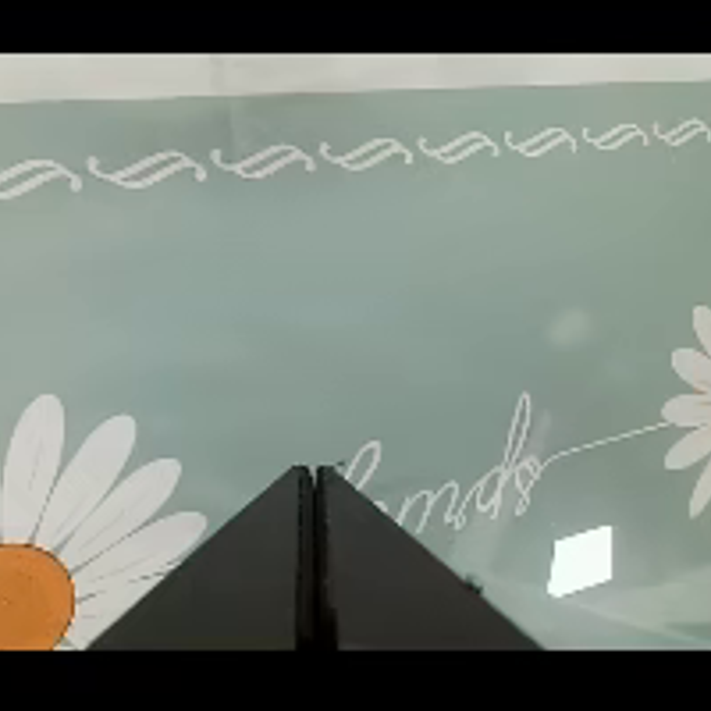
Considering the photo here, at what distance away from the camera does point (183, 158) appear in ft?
0.780

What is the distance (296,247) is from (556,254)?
0.343 feet

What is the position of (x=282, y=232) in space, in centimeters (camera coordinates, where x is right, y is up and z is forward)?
(-2.2, 3.7, 25.6)

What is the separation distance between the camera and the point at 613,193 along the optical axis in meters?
0.322

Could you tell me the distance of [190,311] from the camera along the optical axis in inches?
9.60

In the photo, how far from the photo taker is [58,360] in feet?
0.743

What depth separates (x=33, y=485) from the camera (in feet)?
0.742

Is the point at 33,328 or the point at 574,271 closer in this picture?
the point at 33,328

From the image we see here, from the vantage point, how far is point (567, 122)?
30.7 centimetres

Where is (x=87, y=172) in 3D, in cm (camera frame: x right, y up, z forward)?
(-7.1, 4.9, 22.5)

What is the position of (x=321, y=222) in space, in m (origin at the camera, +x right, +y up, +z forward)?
(-0.010, 0.041, 0.262)

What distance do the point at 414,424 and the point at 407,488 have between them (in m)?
0.022

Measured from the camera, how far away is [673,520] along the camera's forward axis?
1.174ft

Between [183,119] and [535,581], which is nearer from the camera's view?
[183,119]

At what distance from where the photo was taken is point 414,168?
0.277 metres

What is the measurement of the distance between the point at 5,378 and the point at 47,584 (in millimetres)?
58

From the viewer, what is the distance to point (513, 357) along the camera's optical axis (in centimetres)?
30.6

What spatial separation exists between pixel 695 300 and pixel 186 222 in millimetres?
216

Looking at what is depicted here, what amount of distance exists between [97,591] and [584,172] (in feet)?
0.718

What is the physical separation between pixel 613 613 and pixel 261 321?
197mm

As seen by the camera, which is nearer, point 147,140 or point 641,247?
point 147,140
